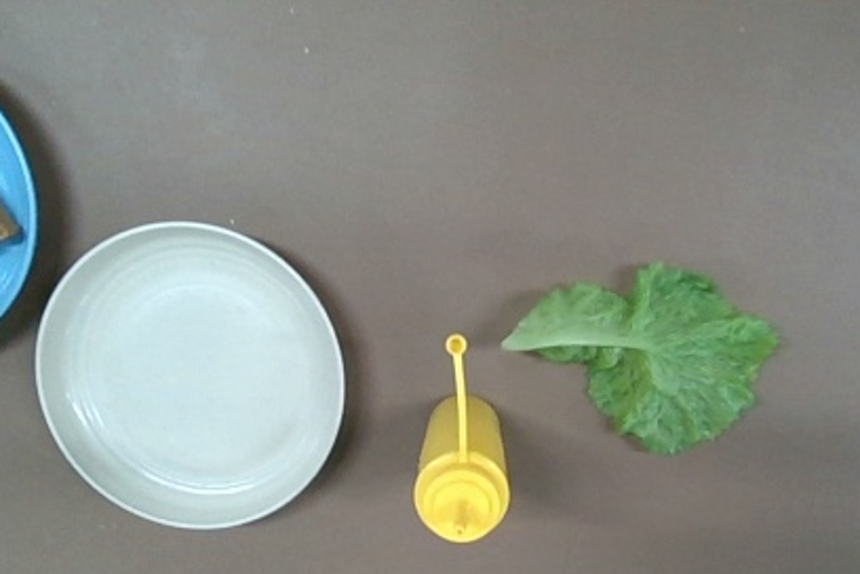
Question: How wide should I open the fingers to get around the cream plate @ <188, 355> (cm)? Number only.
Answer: 19.5

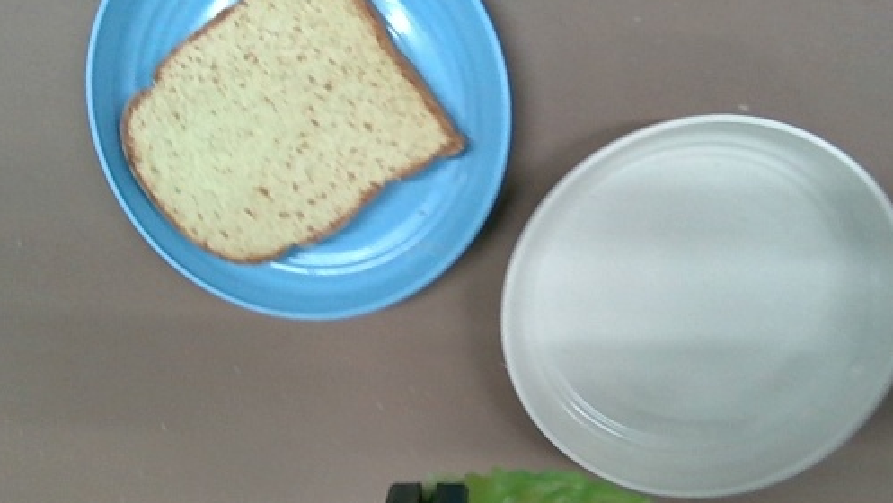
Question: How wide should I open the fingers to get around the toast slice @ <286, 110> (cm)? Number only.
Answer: 14.0

